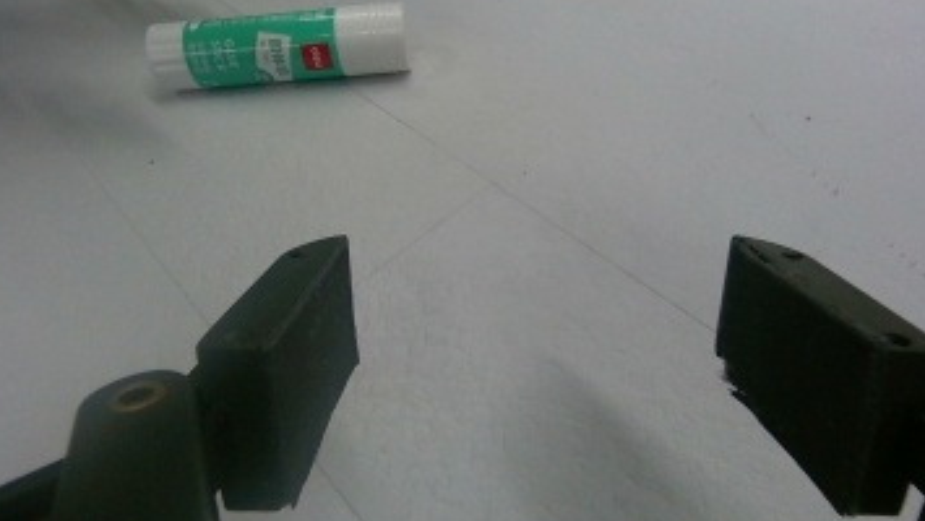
The width across the glue stick works out to 1.0 in.
The estimated length of the glue stick is 3.7 in.
From where the picture was taken, the glue stick is about 8.1 in away.
